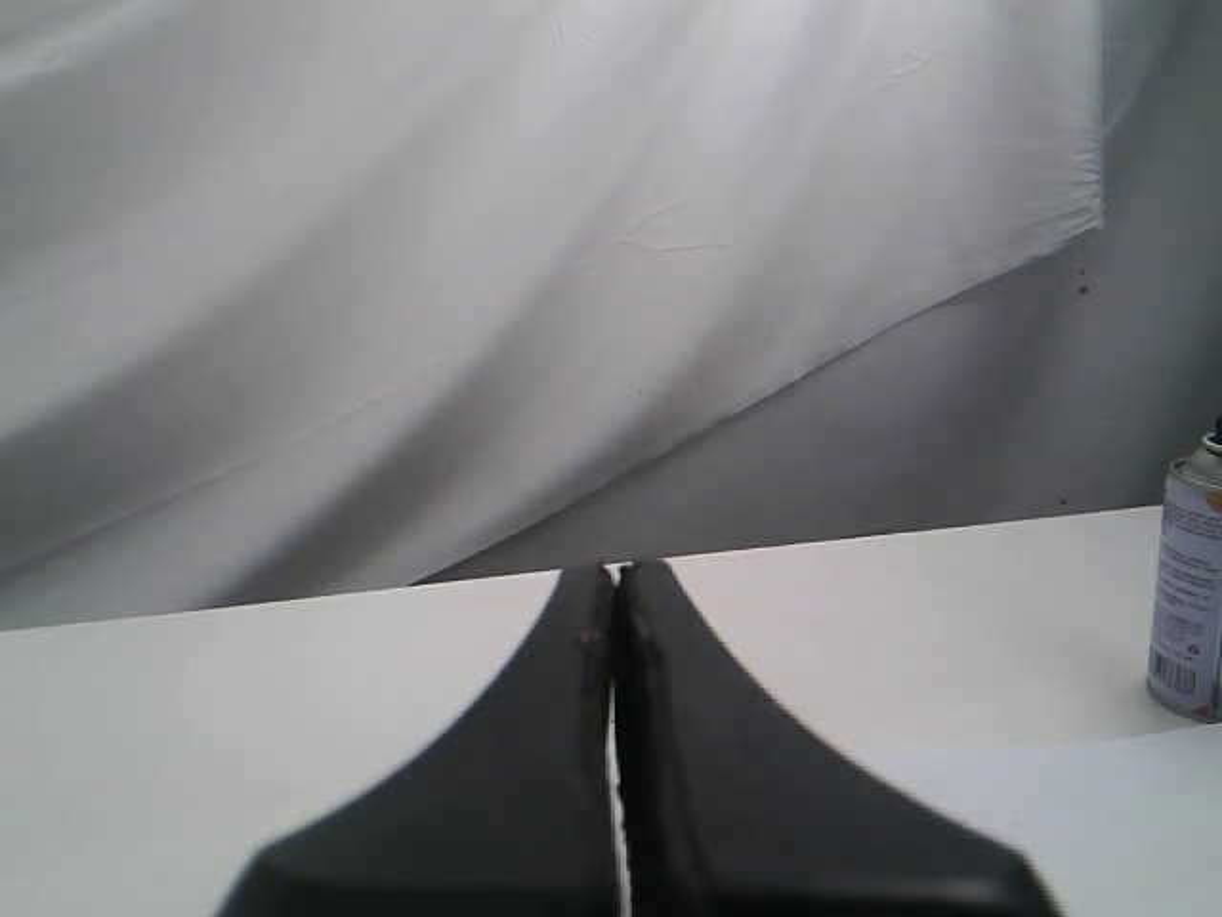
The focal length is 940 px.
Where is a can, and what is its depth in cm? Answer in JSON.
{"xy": [1192, 597], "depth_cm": 50.6}
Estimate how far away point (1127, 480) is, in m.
1.110
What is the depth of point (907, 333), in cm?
101.7
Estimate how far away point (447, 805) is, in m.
0.064
